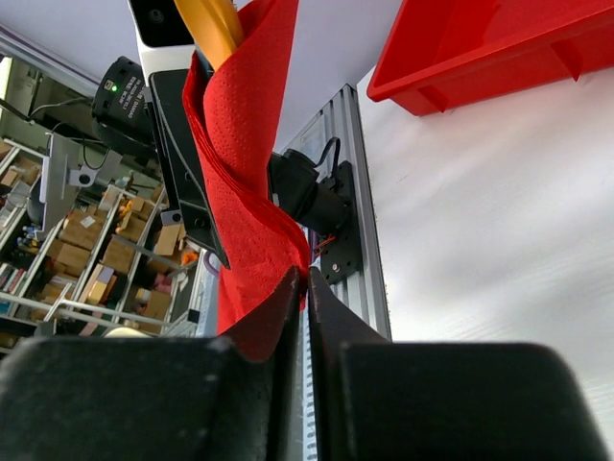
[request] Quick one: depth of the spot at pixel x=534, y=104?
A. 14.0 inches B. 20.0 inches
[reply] A. 14.0 inches
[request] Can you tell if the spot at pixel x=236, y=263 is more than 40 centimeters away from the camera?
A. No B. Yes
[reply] A. No
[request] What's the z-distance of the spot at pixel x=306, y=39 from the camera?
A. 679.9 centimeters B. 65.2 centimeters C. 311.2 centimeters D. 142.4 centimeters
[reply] B. 65.2 centimeters
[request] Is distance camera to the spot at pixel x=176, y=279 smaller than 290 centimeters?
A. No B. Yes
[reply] A. No
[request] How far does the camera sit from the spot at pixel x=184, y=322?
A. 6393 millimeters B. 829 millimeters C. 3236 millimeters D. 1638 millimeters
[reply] B. 829 millimeters
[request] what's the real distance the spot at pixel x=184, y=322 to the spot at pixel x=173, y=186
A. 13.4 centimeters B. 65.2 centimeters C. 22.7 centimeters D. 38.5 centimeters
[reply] B. 65.2 centimeters
